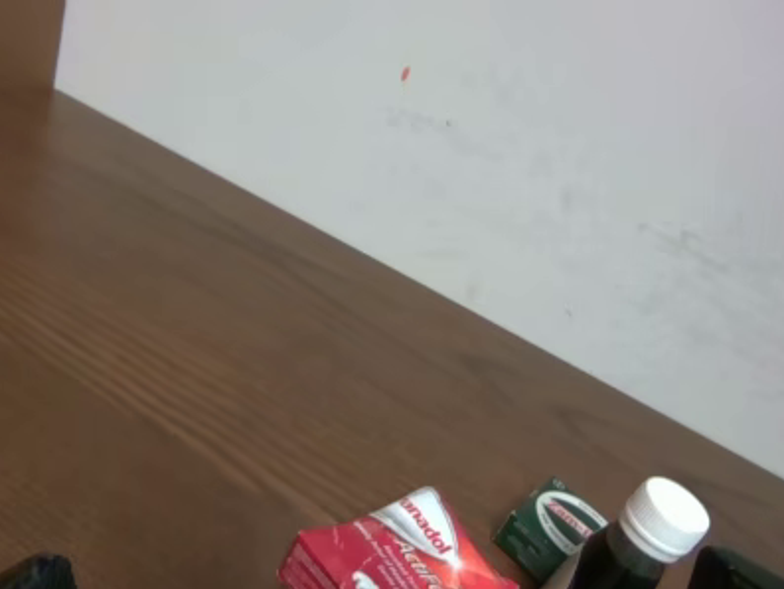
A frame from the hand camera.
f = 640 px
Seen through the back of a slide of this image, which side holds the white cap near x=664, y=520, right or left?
Left.
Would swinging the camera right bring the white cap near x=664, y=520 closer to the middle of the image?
Yes.
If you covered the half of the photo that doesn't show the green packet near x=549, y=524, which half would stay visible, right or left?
Right.
